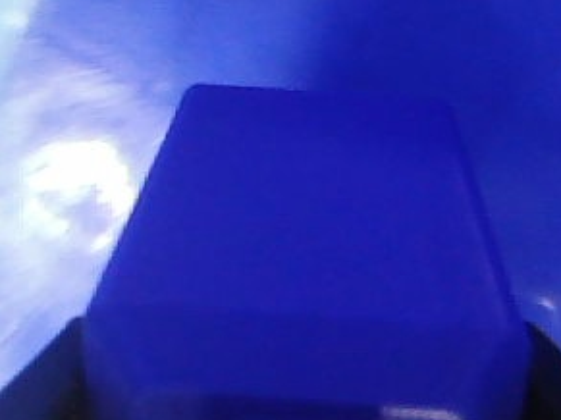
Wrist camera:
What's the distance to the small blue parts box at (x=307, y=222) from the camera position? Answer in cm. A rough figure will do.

11

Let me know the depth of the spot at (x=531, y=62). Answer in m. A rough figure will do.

0.18

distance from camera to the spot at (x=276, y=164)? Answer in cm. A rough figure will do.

12

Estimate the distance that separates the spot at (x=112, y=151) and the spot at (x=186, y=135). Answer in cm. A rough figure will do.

7

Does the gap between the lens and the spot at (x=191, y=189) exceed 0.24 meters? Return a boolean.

False

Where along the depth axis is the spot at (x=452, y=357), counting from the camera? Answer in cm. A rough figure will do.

9

